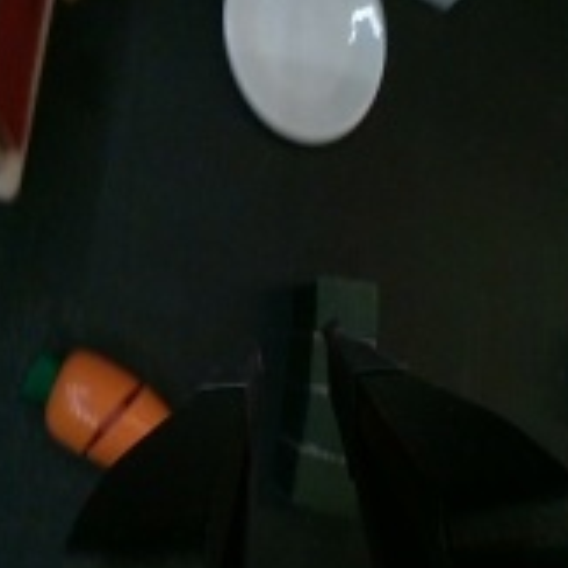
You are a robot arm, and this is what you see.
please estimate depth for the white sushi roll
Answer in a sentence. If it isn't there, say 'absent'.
absent

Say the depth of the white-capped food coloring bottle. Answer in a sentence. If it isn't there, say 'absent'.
absent

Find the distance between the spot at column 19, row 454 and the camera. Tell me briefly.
About 28.0 centimetres from the camera.

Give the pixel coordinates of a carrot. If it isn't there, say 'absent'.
column 99, row 409

